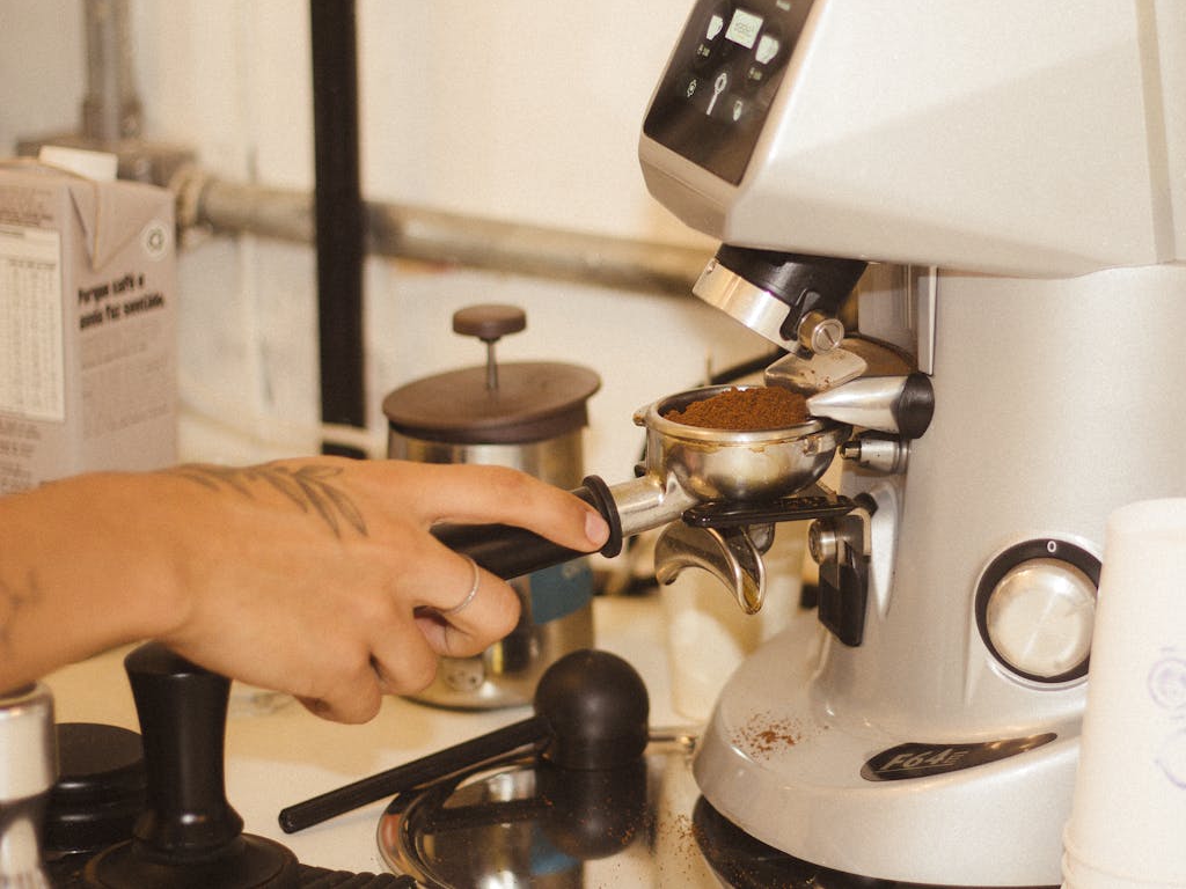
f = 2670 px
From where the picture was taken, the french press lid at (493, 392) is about 46.7 in away.
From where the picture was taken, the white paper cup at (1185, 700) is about 32.5 in away.
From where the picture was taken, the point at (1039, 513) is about 37.4 in away.
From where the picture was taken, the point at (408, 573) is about 37.5 in away.
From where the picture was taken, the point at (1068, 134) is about 35.6 in away.
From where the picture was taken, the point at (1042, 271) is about 36.3 in away.
